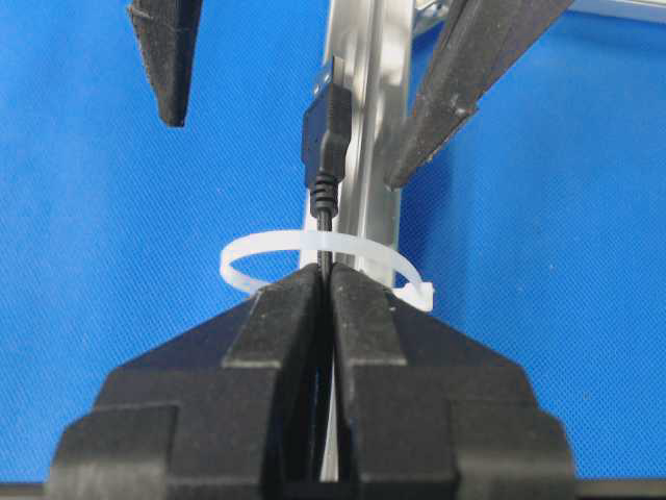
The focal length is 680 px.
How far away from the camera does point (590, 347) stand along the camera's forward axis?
0.758 feet

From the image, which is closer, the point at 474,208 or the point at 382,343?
the point at 382,343

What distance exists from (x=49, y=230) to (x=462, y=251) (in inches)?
5.70

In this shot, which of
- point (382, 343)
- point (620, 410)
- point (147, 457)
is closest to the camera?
point (147, 457)

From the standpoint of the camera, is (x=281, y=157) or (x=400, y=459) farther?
(x=281, y=157)

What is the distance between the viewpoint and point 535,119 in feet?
0.856

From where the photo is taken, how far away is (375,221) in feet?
0.718

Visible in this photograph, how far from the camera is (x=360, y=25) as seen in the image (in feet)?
0.808

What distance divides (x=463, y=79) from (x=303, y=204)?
12.4cm

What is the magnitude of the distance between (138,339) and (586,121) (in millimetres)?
185

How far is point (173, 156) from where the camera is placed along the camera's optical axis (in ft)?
0.811

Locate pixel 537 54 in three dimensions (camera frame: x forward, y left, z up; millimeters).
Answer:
(271, -84, 82)

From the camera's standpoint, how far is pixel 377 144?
0.230 metres

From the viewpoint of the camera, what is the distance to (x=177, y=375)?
0.082 metres

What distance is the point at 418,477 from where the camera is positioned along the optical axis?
0.223 feet

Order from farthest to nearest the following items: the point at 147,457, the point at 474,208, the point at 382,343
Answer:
the point at 474,208
the point at 382,343
the point at 147,457

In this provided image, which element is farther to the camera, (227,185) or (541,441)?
(227,185)

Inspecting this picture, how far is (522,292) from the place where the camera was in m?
0.237

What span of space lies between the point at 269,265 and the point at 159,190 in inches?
1.91

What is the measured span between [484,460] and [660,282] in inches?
7.86

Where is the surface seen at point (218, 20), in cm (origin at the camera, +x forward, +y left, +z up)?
(27.1, 4.4, 9.6)

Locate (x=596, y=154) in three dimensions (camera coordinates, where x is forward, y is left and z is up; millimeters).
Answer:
(257, -102, 40)

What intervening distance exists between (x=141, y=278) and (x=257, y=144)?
6.5cm
